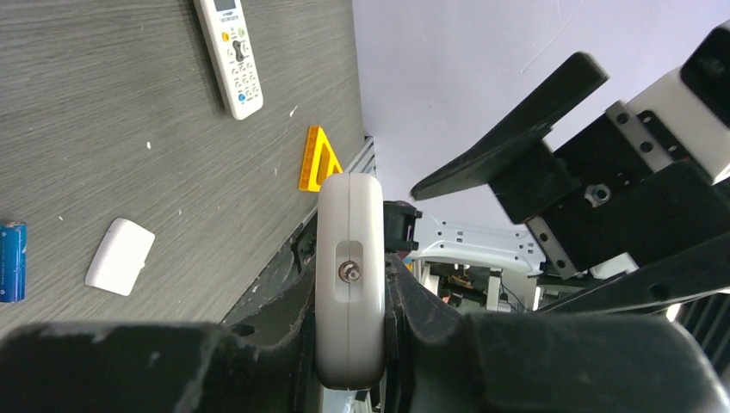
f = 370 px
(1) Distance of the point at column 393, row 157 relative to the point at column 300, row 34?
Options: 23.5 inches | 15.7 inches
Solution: 15.7 inches
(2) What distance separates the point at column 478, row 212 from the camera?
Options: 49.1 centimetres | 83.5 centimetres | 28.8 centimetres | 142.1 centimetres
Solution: 83.5 centimetres
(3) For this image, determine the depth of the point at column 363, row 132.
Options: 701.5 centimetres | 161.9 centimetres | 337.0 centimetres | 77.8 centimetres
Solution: 77.8 centimetres
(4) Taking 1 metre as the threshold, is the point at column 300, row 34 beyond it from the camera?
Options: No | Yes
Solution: No
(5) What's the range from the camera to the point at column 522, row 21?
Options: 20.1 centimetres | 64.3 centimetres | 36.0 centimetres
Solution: 64.3 centimetres
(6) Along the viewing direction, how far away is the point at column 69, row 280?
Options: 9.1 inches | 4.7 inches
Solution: 9.1 inches
